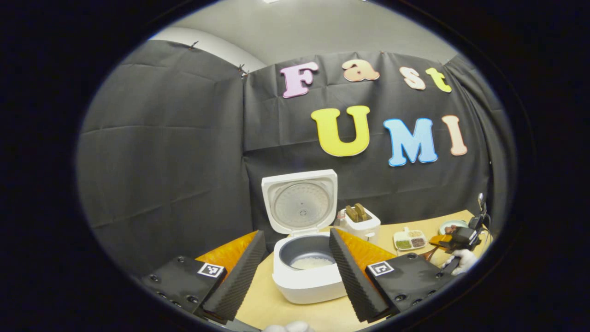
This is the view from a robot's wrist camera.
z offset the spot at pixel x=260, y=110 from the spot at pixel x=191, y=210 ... 43.4 cm.
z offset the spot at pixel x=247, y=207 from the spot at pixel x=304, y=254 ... 49.3 cm.
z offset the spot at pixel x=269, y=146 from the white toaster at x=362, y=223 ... 49.2 cm.
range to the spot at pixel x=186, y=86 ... 59.3 cm.
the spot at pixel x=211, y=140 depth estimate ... 80.9 cm.
